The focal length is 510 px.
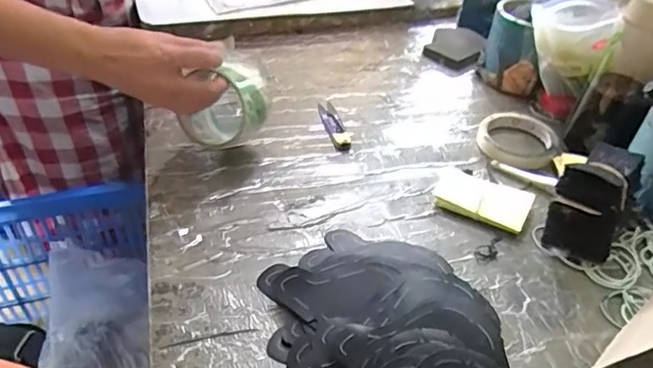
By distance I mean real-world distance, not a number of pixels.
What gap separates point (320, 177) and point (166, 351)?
0.801 ft

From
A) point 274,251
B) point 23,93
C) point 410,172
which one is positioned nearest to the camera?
point 274,251

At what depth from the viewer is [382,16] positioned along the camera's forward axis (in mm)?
866

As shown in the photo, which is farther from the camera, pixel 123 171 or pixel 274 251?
pixel 123 171

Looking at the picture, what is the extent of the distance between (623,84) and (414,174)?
25.0 centimetres

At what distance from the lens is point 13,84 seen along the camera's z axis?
672mm

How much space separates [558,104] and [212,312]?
0.502 m

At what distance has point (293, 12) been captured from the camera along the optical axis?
32.02 inches

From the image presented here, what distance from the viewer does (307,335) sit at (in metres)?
0.398

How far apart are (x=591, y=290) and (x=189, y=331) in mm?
356

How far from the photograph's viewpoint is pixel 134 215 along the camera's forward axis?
81.1 cm

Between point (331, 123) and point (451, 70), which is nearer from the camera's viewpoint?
point (331, 123)

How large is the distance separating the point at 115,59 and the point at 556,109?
1.731 feet

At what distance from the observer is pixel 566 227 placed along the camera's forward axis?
47.6 cm

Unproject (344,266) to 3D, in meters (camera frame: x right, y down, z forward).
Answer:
(0.015, 0.071, 0.446)

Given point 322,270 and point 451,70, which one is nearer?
point 322,270

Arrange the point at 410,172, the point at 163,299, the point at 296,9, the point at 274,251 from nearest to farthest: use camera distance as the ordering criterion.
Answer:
the point at 163,299
the point at 274,251
the point at 410,172
the point at 296,9

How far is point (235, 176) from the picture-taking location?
544 millimetres

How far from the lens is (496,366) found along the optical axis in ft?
1.171

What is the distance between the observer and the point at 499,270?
480mm

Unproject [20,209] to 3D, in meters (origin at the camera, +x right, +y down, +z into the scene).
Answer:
(-0.447, 0.038, 0.753)

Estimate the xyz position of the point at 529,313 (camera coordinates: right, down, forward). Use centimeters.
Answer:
(17.6, 11.2, 44.6)

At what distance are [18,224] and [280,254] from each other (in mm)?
506
